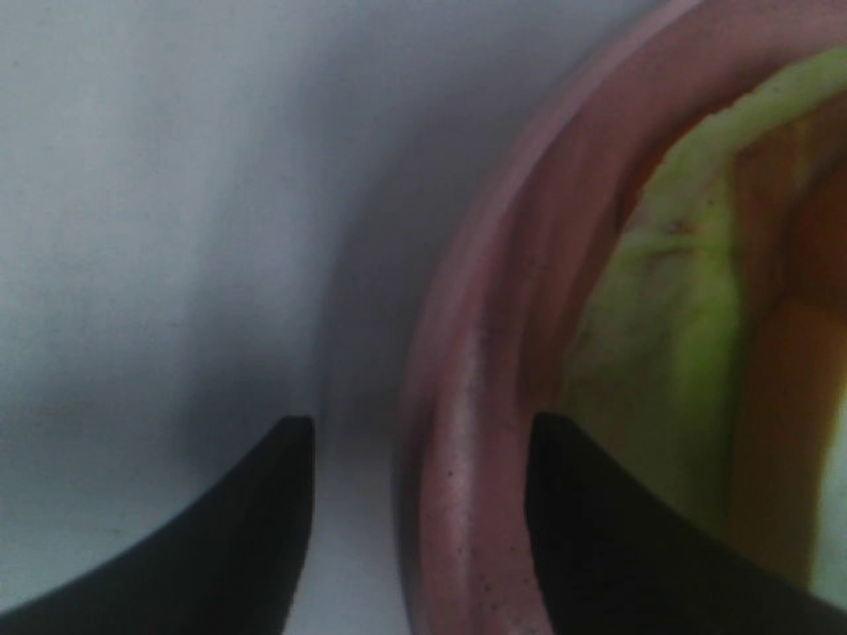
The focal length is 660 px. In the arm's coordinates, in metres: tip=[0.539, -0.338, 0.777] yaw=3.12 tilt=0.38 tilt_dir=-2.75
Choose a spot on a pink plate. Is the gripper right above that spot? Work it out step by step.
Pink plate: at (477, 398)
Spot straight below the gripper: (391, 422)
Offset right in the picture ≈ 0.016 m
Offset up in the picture ≈ 0.005 m
Picture right, in the arm's axes = (cos(yaw), sin(yaw)) = (cos(3.12), sin(3.12)) = (-1.000, 0.022)
Picture up, in the arm's axes = (-sin(yaw), cos(yaw)) = (-0.022, -1.000)
Move = offset right * picture right + offset up * picture up = 0.016 * (-1.000, 0.022) + 0.005 * (-0.022, -1.000) = (-0.016, -0.005) m
New position = tip + move = (0.539, -0.338) + (-0.016, -0.005) = (0.523, -0.343) m
Length of the move = sqrt((-0.016)^2 + (-0.005)^2) = 0.017 m
Lined up (within 0.02 m)? 0.017 < 0.02, so yes
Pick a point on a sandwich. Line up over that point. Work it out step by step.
Sandwich: at (688, 344)
Spot straight below the gripper: (391, 422)
Offset right in the picture ≈ 0.055 m
Offset up in the picture ≈ 0.018 m
Picture right, in the arm's axes = (cos(yaw), sin(yaw)) = (cos(3.12), sin(3.12)) = (-1.000, 0.022)
Picture up, in the arm's axes = (-sin(yaw), cos(yaw)) = (-0.022, -1.000)
Move = offset right * picture right + offset up * picture up = 0.055 * (-1.000, 0.022) + 0.018 * (-0.022, -1.000) = (-0.055, -0.017) m
New position = tip + move = (0.539, -0.338) + (-0.055, -0.017) = (0.484, -0.355) m
Length of the move = sqrt((-0.055)^2 + (-0.017)^2) = 0.058 m
Lined up to begin with (within 0.02 m)? 0.058 >= 0.02, so no
